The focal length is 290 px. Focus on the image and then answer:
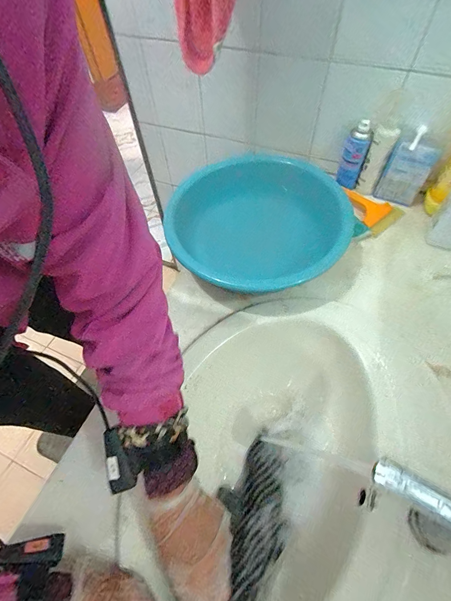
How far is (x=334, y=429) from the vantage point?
52.1 cm

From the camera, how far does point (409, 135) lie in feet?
1.927

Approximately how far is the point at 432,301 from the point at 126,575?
627 millimetres

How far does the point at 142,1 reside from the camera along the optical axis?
63.8 centimetres

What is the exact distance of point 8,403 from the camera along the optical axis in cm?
59.3

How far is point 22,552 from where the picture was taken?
0.332m

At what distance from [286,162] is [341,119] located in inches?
6.32

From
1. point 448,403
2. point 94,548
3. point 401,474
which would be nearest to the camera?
point 401,474

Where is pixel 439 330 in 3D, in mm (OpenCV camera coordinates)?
(376, 53, 505)

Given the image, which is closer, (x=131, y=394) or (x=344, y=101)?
(x=131, y=394)

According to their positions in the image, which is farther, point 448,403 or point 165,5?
point 165,5

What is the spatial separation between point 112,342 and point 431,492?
344 millimetres

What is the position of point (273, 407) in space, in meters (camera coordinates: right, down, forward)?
(0.095, 0.208, 0.563)

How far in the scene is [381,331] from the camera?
50.4 centimetres

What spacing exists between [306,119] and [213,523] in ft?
2.575

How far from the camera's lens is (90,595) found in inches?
12.30

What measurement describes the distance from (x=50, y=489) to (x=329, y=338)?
1.626 ft

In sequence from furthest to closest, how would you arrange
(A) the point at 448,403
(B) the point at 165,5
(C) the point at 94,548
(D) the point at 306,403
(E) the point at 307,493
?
(B) the point at 165,5 > (D) the point at 306,403 > (E) the point at 307,493 > (A) the point at 448,403 > (C) the point at 94,548

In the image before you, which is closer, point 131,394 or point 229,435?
point 131,394

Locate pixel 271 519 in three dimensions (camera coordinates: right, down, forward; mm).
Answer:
(70, 333, 436)

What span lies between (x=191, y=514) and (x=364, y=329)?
388 millimetres

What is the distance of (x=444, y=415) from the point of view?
43.3cm

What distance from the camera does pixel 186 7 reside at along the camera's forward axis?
0.491 metres
